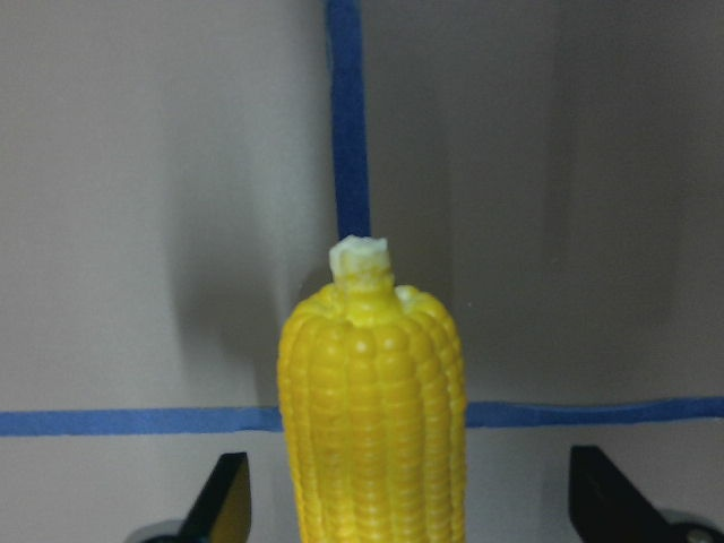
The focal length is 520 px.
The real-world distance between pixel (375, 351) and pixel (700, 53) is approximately 12.3 cm.
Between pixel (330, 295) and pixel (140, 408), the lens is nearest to pixel (330, 295).
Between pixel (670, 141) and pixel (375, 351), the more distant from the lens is pixel (670, 141).
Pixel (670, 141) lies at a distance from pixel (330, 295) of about 10.8 cm.
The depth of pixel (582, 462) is 13.6 cm.
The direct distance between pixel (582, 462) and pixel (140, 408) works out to 14.2 cm.
